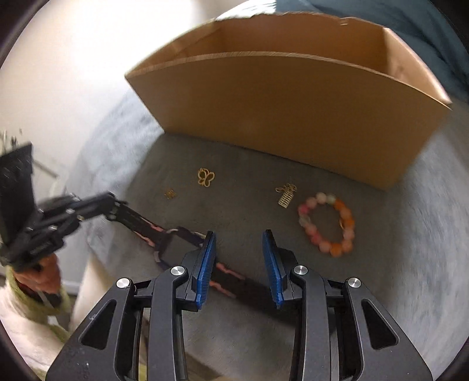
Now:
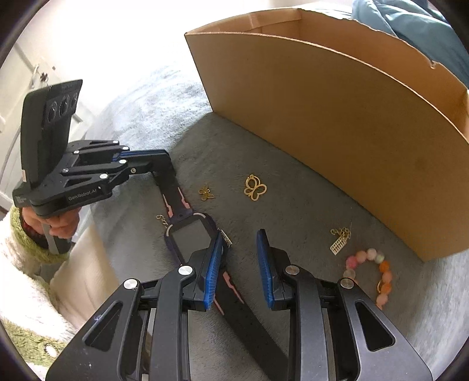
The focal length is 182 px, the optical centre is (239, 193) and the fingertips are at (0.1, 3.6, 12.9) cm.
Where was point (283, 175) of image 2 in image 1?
[226, 161]
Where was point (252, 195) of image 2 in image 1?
[205, 183]
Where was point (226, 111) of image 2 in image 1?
[173, 127]
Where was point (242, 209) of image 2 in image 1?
[200, 196]
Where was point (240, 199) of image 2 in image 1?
[197, 189]
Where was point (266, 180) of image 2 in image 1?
[213, 168]
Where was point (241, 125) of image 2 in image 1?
[188, 134]
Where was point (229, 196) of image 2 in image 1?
[187, 190]
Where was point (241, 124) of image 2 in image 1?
[188, 134]
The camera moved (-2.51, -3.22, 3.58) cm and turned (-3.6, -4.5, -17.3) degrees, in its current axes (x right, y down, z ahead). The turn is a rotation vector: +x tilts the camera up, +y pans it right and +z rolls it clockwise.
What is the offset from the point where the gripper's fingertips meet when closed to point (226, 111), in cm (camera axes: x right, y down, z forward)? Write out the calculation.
Same point in image 1: (173, 127)
Lens distortion: too large to triangulate
Depth by eye ≈ 16.9 cm
Right of the camera ≈ -1.3 cm
Down from the camera ≈ -8.3 cm
From the fingertips = (right, down, depth) - fingertips = (-1.3, -8.3, 16.9) - (0.1, 3.6, 12.9) = (-1.4, -11.9, 4.0) cm
Would the fingertips close on that exact spot? no
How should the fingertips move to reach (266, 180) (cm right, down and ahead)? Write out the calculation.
Same point in image 1: (213, 168)
Lens distortion: small
With the camera's turn undone = (213, 168) rotated by (3.6, 4.5, 17.3) degrees = (237, 152)
Parallax in x = 237 - 266 = -29 px
Pixels from centre = 237 - 239 = -2 px
Depth = (focal length × move right - pixels from centre × move ahead) / parallax = (182 × (-2.51) - (-2) × 3.58) / (-29) = (-456.82 - (-7.16)) / (-29) = -449.66 / (-29) = 15.5 cm
Right of the camera = (x - centre x) × depth / focal length = (266 - 239) × 15.5 / 182 = 2.3 cm
Down from the camera = (y - centre y) × depth / focal length = (180 - 193) × 15.5 / 182 = -1.1 cm
From the fingertips = (right, down, depth) - fingertips = (2.3, -1.1, 15.5) - (0.1, 3.6, 12.9) = (2.2, -4.7, 2.6) cm
Would the fingertips close on that exact spot? no
